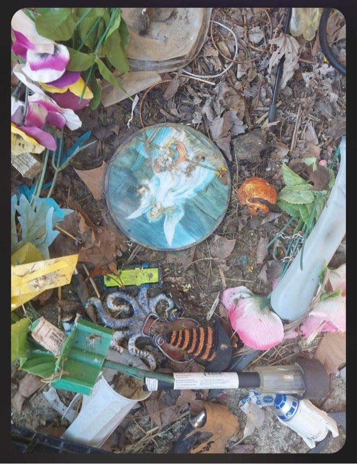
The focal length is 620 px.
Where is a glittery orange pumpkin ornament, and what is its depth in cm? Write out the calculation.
Pixel: (257, 195)
Edges: (239, 188), (274, 203)
Apparent span = sqrt((274 - 239)^2 + (203 - 188)^2) = 38 px
Real span ≈ 5.0 cm
Depth = focal length * real span / apparent span = 620 * 5.0 / 38 = 81.6 cm
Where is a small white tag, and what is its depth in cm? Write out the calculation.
Pixel: (205, 380)
Edges: (174, 380), (238, 380)
Apparent span = 238 - 174 = 64 px
Real span ≈ 8.2 cm
Depth = focal length * real span / apparent span = 620 * 8.2 / 64 = 79.4 cm
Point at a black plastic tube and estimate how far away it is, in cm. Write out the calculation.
Pixel: (278, 74)
Edges: (270, 122), (290, 8)
Apparent span = sqrt((290 - 270)^2 + (122 - 8)^2) = 116 px
Real span ≈ 15.1 cm
Depth = focal length * real span / apparent span = 620 * 15.1 / 116 = 80.7 cm
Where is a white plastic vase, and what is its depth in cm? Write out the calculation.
Pixel: (314, 253)
Edges: (284, 320), (345, 137)
Apparent span = sqrt((345 - 284)^2 + (320 - 137)^2) = 193 px
Real span ≈ 24.9 cm
Depth = focal length * real span / apparent span = 620 * 24.9 / 193 = 80.0 cm
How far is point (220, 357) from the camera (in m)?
0.797
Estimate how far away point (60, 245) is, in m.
0.784
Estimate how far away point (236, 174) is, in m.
0.815
